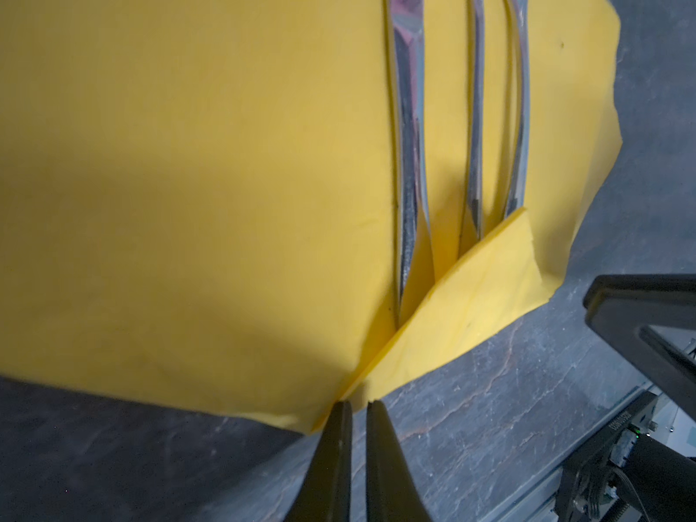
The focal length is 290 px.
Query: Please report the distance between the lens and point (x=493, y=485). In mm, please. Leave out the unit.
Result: 180
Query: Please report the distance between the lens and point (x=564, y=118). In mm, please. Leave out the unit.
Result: 126
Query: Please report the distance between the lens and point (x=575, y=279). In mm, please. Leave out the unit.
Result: 175
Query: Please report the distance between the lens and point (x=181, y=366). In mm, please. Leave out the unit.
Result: 72
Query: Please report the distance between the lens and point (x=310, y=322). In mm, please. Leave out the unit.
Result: 87
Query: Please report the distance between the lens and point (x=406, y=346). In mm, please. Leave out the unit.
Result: 104
